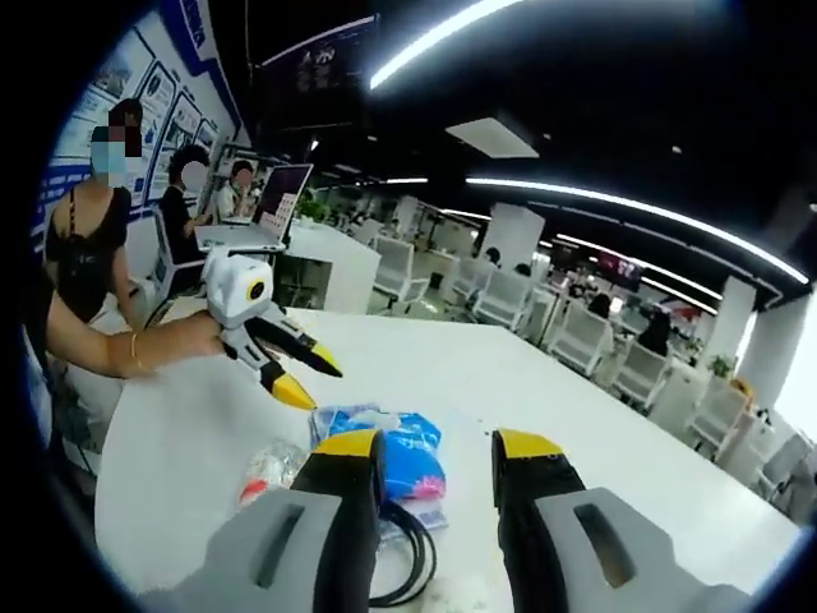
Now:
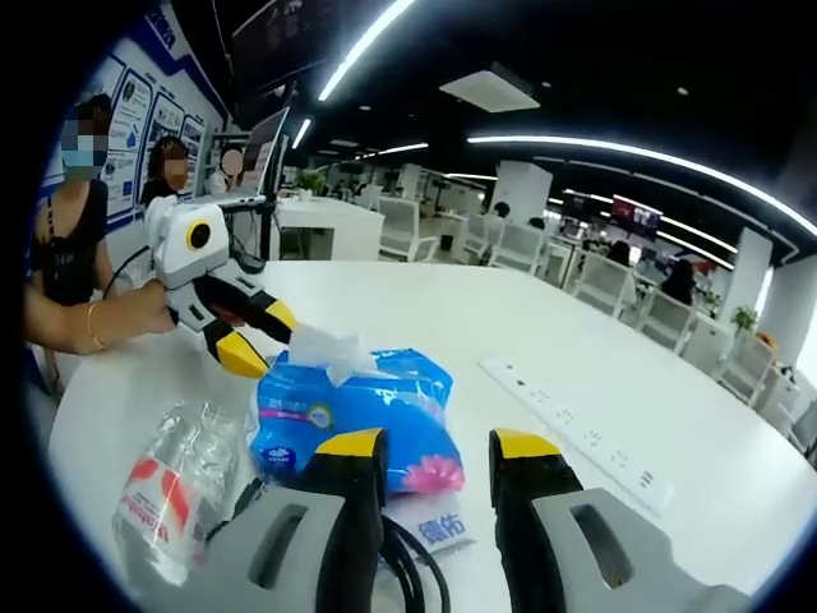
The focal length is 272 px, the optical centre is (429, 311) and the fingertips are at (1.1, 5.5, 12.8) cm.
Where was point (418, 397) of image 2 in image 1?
[422, 444]
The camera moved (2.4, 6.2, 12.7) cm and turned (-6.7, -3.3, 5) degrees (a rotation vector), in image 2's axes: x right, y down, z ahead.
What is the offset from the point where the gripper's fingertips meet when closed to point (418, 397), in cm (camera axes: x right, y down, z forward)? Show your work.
Match in image 1: (422, 444)
Lens distortion: small
With the camera's turn undone = (422, 444) rotated by (6.7, 3.3, -5) degrees = (447, 406)
Parallax in x = 447 - 418 = 29 px
Pixels from centre = 447 - 429 = 18 px
Depth = (focal length × move right - pixels from centre × move ahead) / parallax = (272 × 2.4 - 18 × 12.7) / 29 = (652.8 - 228.6) / 29 = 424.2 / 29 = 14.6 cm
Right of the camera ≈ -0.6 cm
Down from the camera ≈ 4.8 cm
Offset = (right, down, depth) - fingertips = (-0.6, 4.8, 14.6) - (1.1, 5.5, 12.8) = (-1.7, -0.7, 1.8) cm
Between the fingers? no
